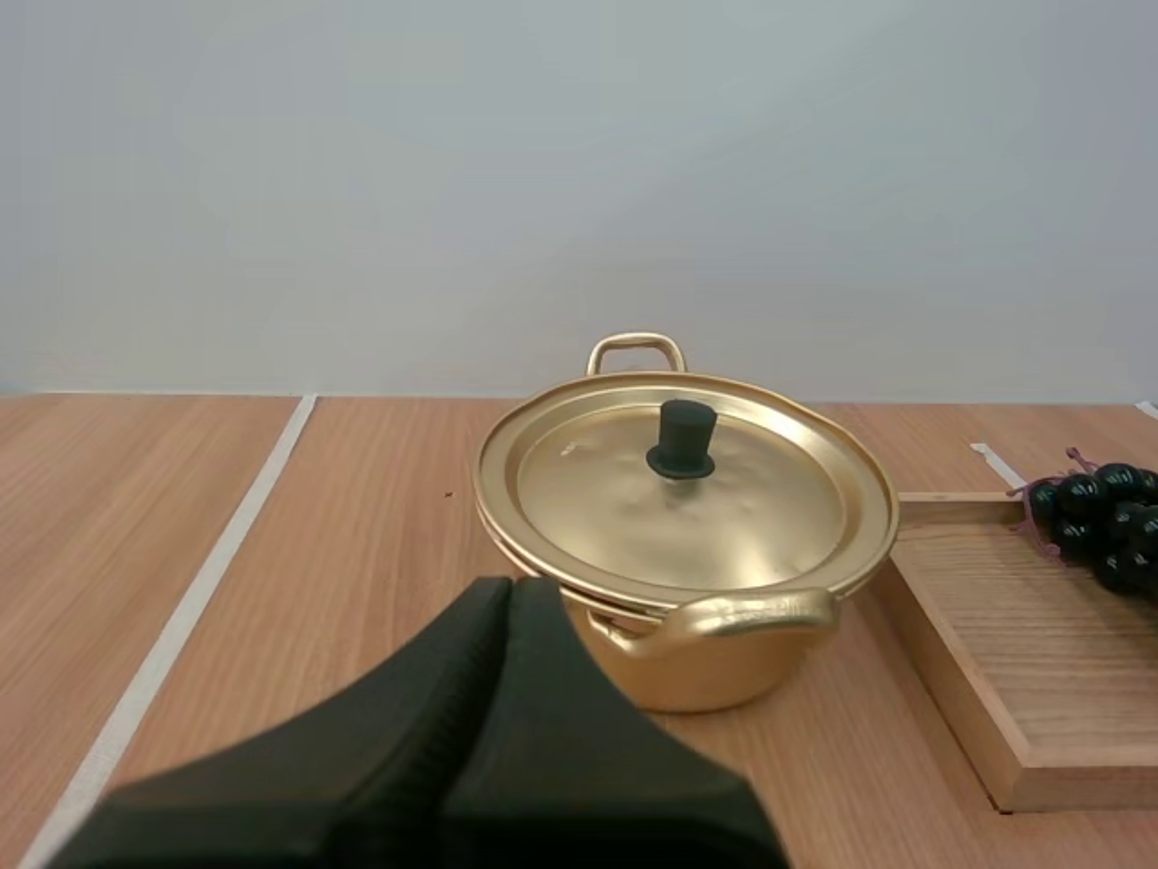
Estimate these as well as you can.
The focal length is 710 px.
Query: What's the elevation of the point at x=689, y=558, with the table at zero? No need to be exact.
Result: 75 mm
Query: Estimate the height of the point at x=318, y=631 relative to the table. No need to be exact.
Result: 0 mm
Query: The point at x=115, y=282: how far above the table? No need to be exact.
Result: 77 mm
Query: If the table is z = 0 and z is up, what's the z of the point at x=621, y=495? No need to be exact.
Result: 76 mm
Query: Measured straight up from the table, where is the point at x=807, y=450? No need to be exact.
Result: 68 mm
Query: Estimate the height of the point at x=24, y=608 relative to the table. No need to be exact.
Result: 0 mm
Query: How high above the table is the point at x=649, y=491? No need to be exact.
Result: 78 mm
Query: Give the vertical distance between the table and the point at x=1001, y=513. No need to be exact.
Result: 15 mm
